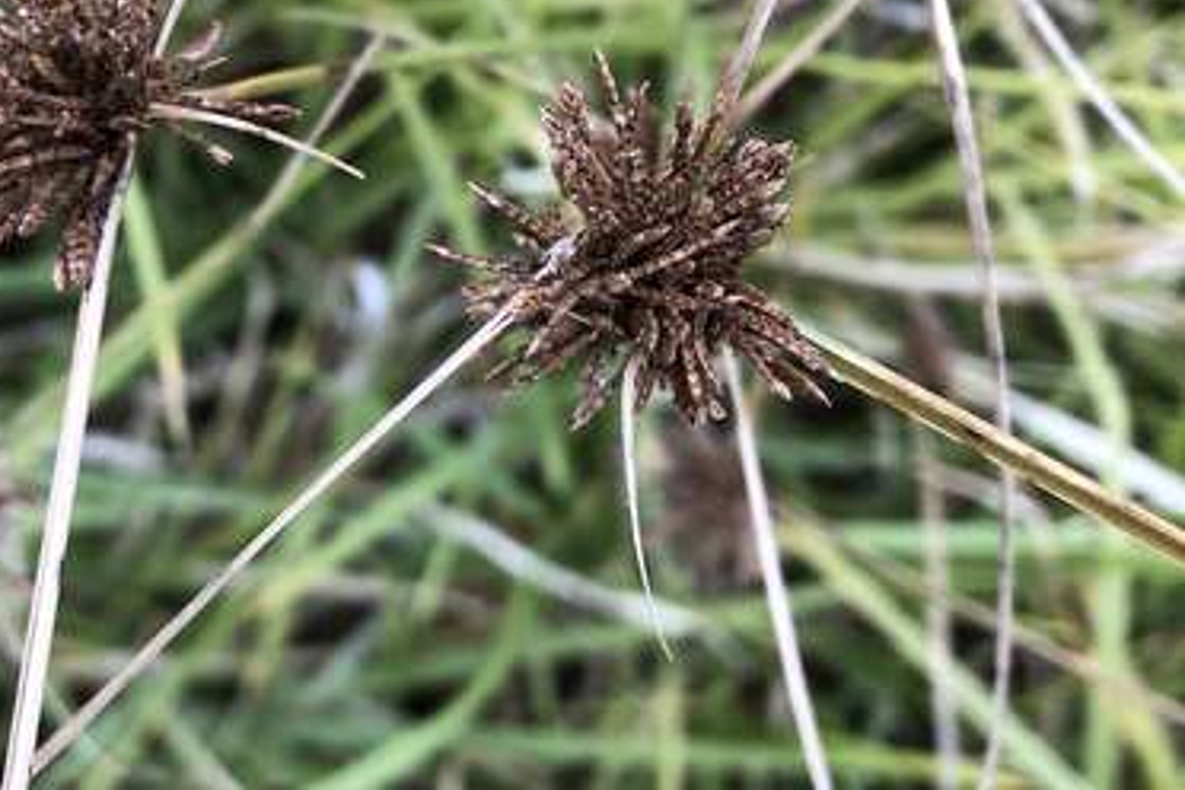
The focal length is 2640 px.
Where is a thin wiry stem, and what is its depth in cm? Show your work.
Location: (265, 536)
Opposite edges: (36, 766), (514, 307)
Size in pixels = √((514 − 36)² + (766 − 307)²) = 663 px
Physical size ≈ 4.0 cm
Distance from the camera = focal length × physical size / size in pixels = 2640 × 4.0 / 663 = 15.9 cm
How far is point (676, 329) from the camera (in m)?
0.15
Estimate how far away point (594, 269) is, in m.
0.15
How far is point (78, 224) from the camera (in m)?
0.16
